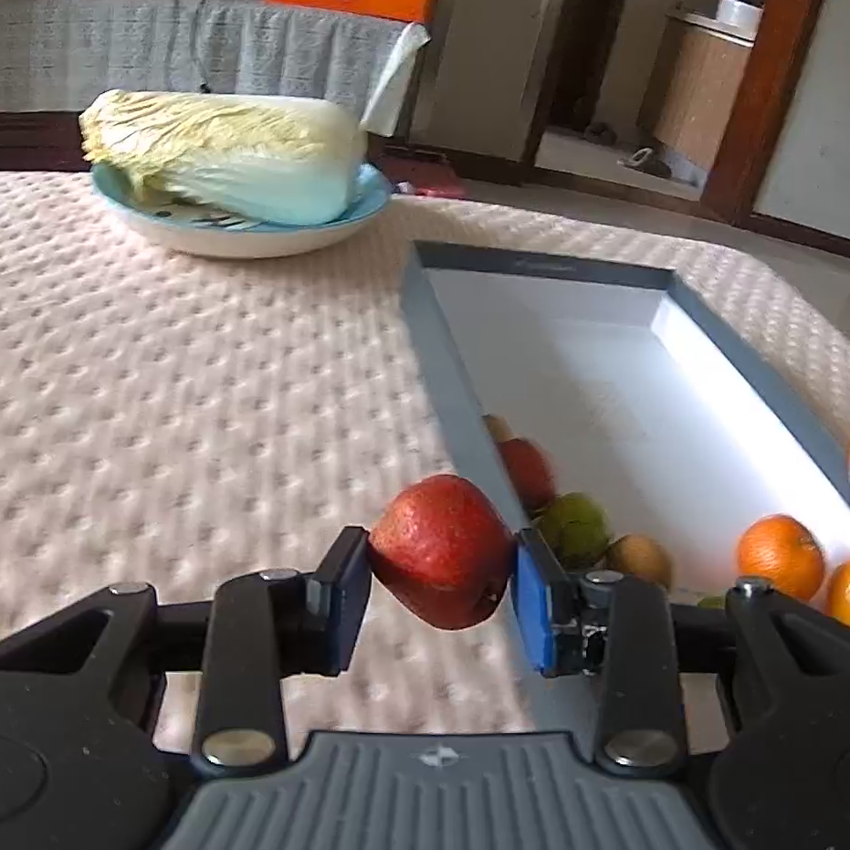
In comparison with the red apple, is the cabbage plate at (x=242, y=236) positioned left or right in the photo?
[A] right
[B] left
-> B
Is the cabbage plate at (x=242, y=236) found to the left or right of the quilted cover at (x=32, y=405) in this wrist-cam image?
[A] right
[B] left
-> A
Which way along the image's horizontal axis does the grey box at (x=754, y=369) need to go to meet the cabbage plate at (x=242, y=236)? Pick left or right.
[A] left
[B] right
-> A
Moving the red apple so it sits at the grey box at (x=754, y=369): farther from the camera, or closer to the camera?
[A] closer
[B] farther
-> B
